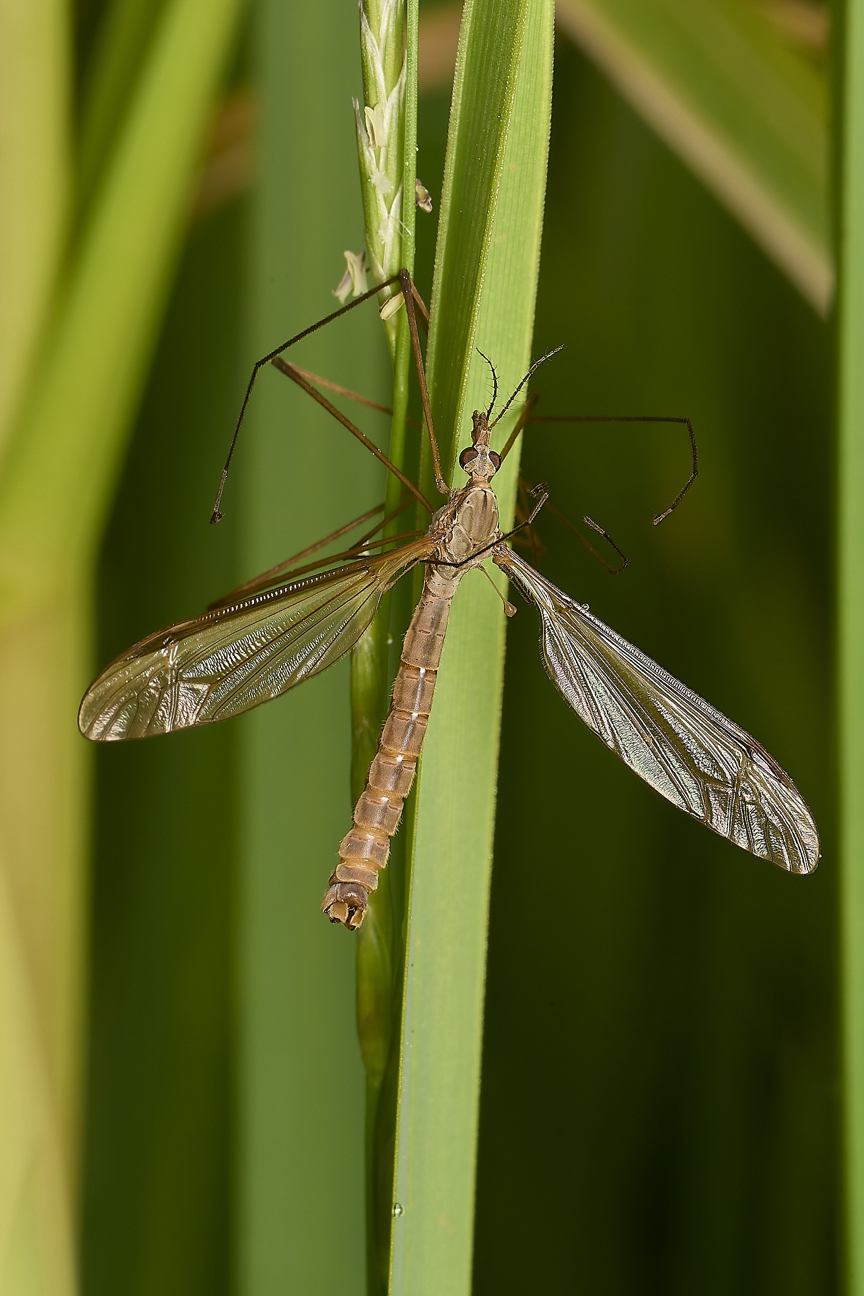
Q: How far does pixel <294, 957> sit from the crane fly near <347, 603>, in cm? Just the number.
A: 1.3
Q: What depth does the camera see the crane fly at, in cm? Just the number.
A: 4.6
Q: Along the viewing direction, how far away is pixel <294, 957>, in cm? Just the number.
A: 4.4
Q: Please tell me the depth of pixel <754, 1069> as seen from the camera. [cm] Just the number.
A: 5.9
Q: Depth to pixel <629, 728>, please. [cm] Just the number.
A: 4.8
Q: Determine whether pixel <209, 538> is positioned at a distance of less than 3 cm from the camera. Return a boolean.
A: false
